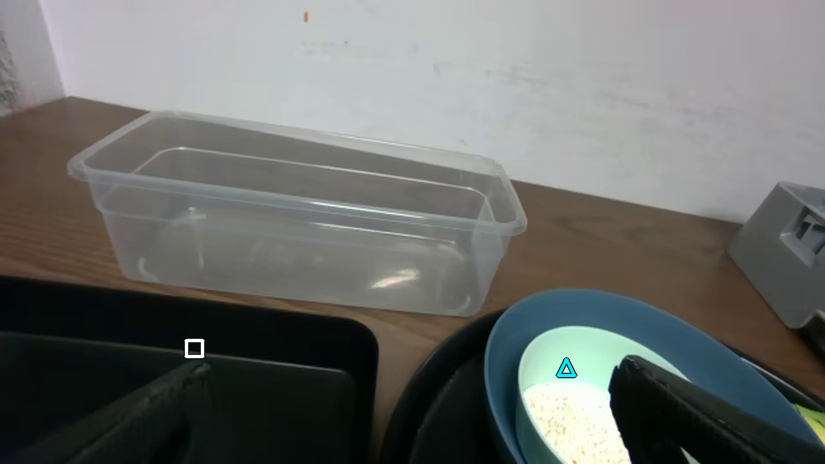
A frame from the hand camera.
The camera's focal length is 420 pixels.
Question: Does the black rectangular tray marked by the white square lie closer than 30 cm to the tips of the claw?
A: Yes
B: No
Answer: A

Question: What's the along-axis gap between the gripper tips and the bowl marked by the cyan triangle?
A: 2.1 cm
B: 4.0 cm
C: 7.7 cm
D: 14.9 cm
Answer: D

